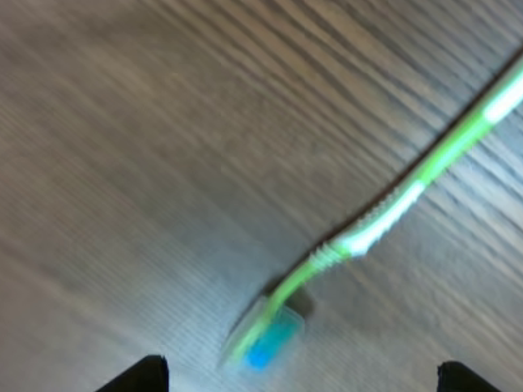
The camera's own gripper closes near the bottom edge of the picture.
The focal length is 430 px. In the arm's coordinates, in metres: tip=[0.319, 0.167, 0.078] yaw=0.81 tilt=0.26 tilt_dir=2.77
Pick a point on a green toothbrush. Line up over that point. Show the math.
Green toothbrush: at (349, 245)
Spot straight below the gripper: (323, 267)
Error right in the picture: about 0.010 m
Error up in the picture: about 0.011 m
Picture right, in the arm's axes = (cos(yaw), sin(yaw)) = (cos(0.81), sin(0.81)) = (0.689, 0.724)
Picture up, in the arm's axes = (-sin(yaw), cos(yaw)) = (-0.724, 0.689)
Move = error right * picture right + error up * picture up = 0.010 * (0.689, 0.724) + 0.011 * (-0.724, 0.689) = (-0.001, 0.015) m
New position = tip + move = (0.319, 0.167) + (-0.001, 0.015) = (0.318, 0.182) m
Length of the move = sqrt((-0.001)^2 + 0.015^2) = 0.015 m
Lined up before the move (within 0.02 m)? 0.015 < 0.02, so yes
